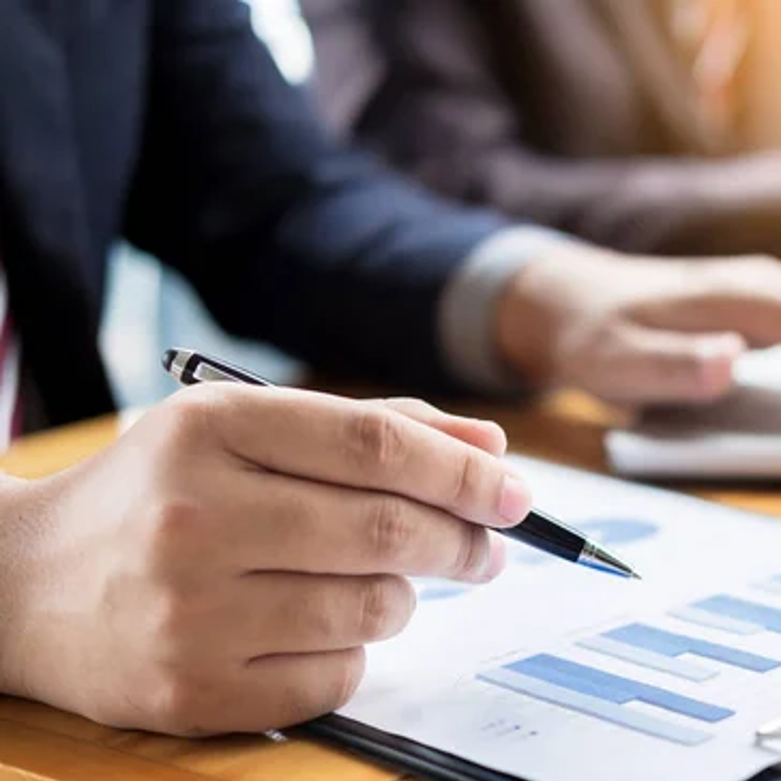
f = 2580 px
Operator: Depth estimate for the white shirt cuff at pixel (481, 307), please. (Unit: mm)
Robot: approx. 1055mm
Operator: The white paper document at pixel (683, 644) — depth? (Unit: mm)
Robot: approx. 736mm
Operator: Which sits further from the lens, the point at (391, 3) or the point at (194, 631)?
Robot: the point at (391, 3)
Operator: Work out how far the pen at pixel (526, 531) is from the camera's viewpoint. (Unit: mm)
Robot: approx. 726mm
Operator: what depth is the point at (756, 125) at
(Unit: mm)
Robot: approx. 1627mm
Operator: I want to know how far the point at (91, 588) is from the camera. (Unit: mm)
Robot: approx. 709mm
